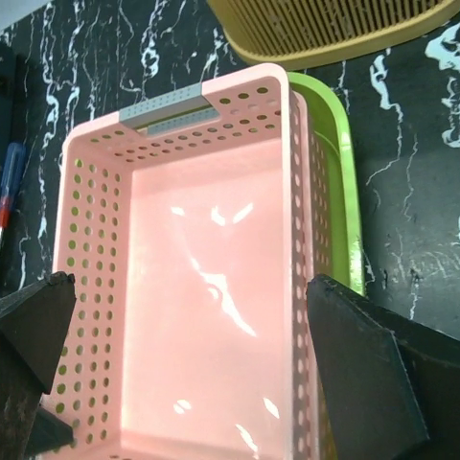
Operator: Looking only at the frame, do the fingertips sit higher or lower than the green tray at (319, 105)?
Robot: Lower.
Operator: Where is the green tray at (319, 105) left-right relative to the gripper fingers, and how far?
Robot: Right: 9.3 cm.
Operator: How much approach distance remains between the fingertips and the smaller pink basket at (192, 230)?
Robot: About 17.1 cm.
